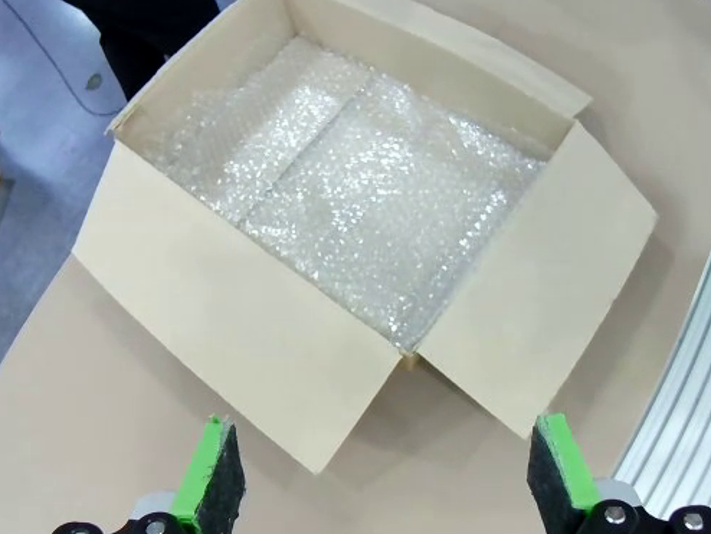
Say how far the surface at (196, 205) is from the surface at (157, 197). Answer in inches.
1.8
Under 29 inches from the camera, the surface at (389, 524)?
yes
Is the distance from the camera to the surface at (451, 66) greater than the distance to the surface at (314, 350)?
yes
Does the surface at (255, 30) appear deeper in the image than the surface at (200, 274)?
yes
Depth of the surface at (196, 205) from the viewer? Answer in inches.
16.9
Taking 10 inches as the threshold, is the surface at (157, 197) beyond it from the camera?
yes
